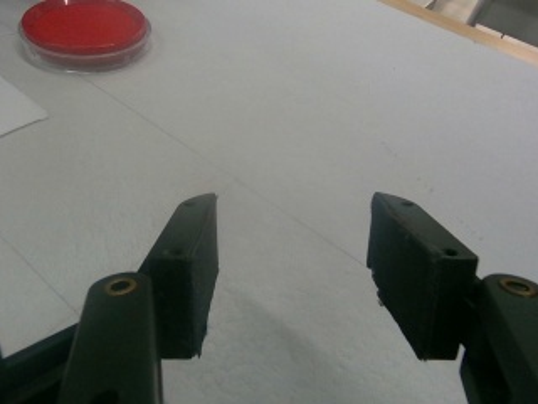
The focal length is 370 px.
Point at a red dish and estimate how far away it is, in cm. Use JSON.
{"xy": [84, 26], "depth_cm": 23.7}
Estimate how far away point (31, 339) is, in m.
0.12
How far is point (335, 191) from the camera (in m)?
0.19
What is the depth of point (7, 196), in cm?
16.0
